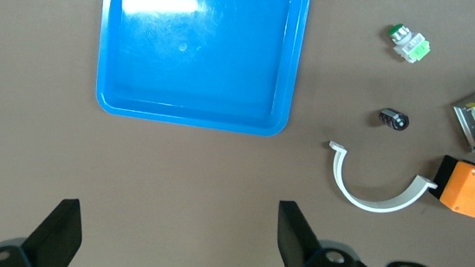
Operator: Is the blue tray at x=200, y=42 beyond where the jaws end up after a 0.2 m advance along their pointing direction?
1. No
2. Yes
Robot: 2
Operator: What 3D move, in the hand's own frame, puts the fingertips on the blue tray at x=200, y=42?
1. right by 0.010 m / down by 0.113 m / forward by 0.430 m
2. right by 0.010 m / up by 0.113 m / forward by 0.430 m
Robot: 2
